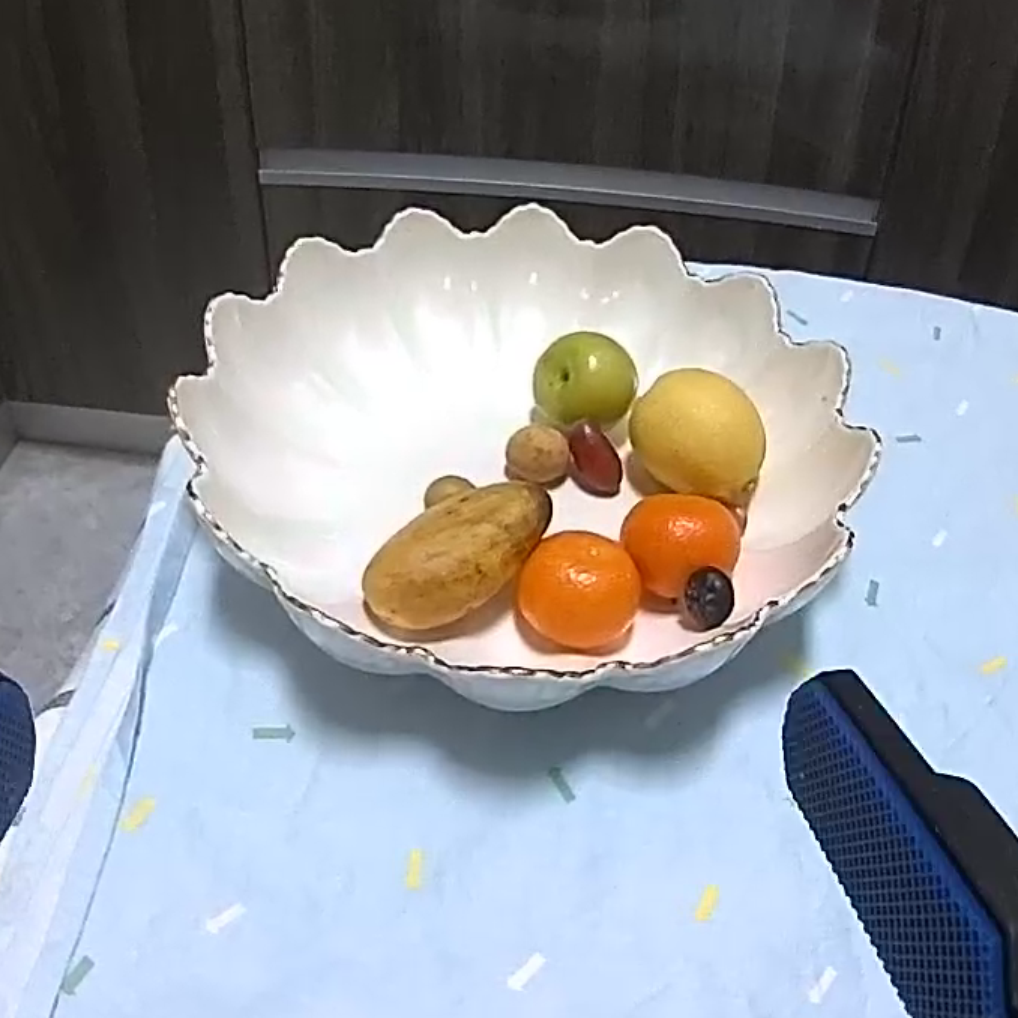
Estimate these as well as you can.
1. From the camera's view, which side of the yellow lemon faces away from the brown oblong fruit at 455,556, right or left, so a sideways reach there won't hit the brown oblong fruit at 455,556?
Right
2. If a caption for this image read 'the brown oblong fruit at 455,556 is on the right, the yellow lemon is on the left', would the caption contain an error?
Yes
